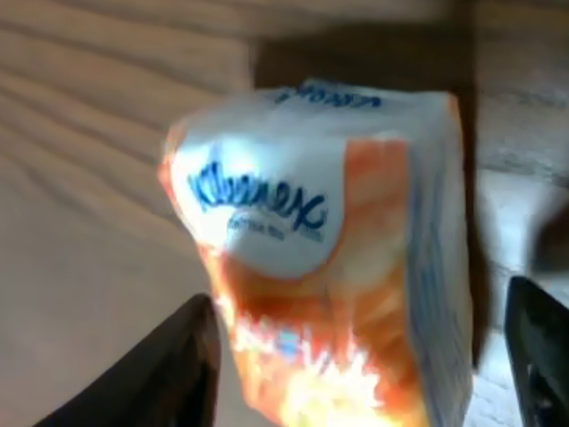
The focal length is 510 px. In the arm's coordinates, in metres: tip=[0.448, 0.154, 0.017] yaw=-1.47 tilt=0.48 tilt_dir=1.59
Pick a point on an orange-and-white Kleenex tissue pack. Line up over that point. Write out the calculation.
Orange-and-white Kleenex tissue pack: pixel (322, 257)
Where the gripper would land: (346, 329)
Offset right in the picture ≈ 0.000 m
Offset up in the picture ≈ 0.021 m
Picture right, in the arm's axes = (cos(yaw), sin(yaw)) = (cos(-1.47), sin(-1.47)) = (0.101, -0.995)
Picture up, in the arm's axes = (-sin(yaw), cos(yaw)) = (0.995, 0.101)
Move = offset right × picture right + offset up × picture up = 0.000 × (0.101, -0.995) + 0.021 × (0.995, 0.101) = (0.021, 0.002) m
Goal = tip + move = (0.448, 0.154) + (0.021, 0.002) = (0.469, 0.156) m
Distance to move = √(0.021² + 0.002²) = 0.021 m
Lined up to begin with (within 0.02 m)? 0.021 ≥ 0.02, so no
